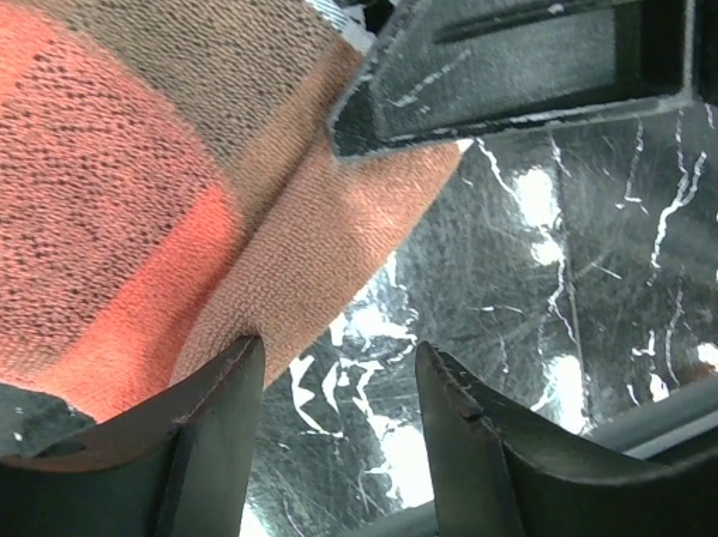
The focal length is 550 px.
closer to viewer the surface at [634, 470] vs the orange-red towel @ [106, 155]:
The surface at [634, 470]
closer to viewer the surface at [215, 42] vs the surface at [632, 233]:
The surface at [215, 42]
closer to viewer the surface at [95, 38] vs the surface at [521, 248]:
The surface at [95, 38]
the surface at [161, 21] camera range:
13 cm
